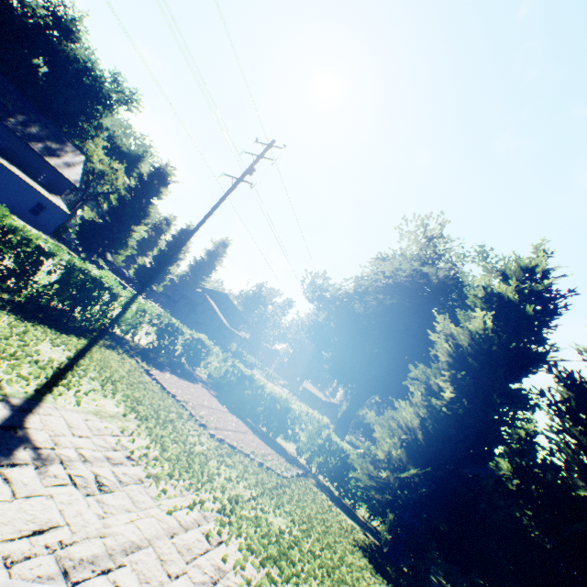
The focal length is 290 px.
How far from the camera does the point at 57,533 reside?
293 centimetres

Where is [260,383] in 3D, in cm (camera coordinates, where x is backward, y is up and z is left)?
(-1461, -450, 167)

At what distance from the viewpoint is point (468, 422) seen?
916 centimetres

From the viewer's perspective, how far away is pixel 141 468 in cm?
486

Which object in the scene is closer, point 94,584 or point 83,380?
point 94,584

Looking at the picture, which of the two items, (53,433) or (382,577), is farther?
(382,577)

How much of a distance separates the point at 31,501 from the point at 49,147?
155 ft

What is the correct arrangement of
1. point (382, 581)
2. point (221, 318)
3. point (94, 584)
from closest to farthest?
point (94, 584), point (382, 581), point (221, 318)

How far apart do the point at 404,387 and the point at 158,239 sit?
7497cm

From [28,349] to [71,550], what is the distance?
4563mm

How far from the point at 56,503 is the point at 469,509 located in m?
9.47

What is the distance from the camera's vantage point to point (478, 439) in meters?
8.46

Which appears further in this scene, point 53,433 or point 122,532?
point 53,433

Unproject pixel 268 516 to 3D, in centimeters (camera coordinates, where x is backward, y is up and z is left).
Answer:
(-609, -463, 52)

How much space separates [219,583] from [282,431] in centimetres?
978

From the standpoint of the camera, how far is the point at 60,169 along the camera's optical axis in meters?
36.6

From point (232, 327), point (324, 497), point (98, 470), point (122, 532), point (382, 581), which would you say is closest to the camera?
point (122, 532)

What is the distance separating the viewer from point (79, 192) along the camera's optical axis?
7781cm

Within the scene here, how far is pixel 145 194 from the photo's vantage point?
3600 cm

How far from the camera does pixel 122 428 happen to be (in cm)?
562

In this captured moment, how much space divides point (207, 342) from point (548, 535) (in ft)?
46.4

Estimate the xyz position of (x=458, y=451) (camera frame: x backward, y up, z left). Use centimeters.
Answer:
(-969, -522, -543)

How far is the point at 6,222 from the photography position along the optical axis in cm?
726
